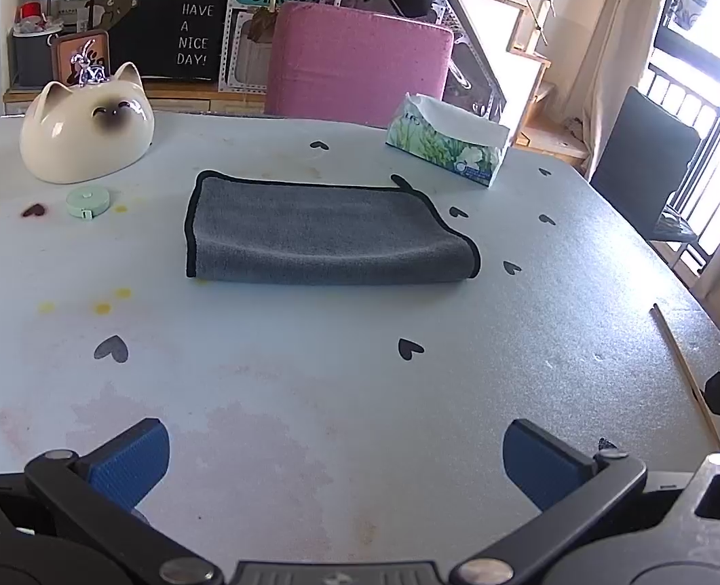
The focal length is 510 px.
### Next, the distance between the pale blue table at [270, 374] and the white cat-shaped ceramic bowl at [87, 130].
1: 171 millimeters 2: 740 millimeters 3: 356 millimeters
3

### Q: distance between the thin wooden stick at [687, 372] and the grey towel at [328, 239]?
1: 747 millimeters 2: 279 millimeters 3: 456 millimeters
3

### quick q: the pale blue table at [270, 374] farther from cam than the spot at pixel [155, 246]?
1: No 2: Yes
1

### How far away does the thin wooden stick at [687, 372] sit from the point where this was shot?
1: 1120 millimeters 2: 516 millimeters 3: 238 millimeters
2

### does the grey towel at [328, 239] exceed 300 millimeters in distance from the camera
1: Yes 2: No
1

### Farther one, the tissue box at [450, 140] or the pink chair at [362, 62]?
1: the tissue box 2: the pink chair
2

